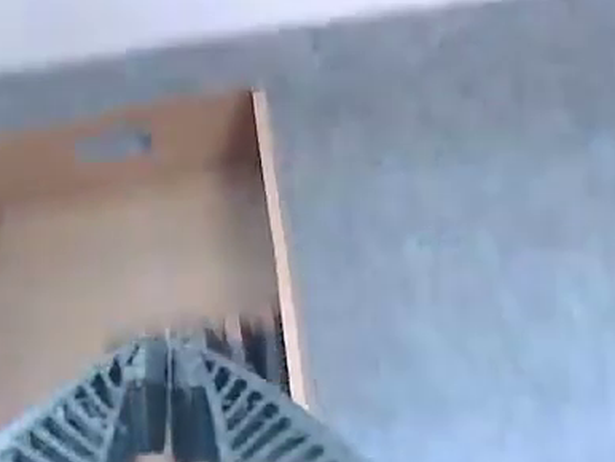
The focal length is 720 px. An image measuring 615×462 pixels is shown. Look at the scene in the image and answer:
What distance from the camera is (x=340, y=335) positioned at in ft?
1.196

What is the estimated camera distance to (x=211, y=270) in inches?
15.86

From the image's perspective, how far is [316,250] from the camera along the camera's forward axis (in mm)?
386

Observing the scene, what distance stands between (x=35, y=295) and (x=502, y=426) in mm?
262

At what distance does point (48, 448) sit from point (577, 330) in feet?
0.977

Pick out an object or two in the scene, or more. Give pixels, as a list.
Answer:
- box (270, 211)

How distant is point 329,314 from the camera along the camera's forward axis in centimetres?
37.0

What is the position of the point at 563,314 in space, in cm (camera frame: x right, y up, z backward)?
(12.1, -4.0, -35.0)

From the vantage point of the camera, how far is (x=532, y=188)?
378 mm

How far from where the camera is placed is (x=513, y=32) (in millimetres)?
419

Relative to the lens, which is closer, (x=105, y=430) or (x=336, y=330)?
(x=105, y=430)

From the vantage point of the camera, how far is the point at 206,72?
454 mm

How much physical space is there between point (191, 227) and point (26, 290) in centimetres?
10.3

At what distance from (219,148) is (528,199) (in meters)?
0.166

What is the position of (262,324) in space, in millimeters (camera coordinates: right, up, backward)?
(-24, -49, -375)

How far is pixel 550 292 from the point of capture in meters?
0.355

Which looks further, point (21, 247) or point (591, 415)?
point (21, 247)

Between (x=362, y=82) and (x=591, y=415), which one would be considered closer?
(x=591, y=415)
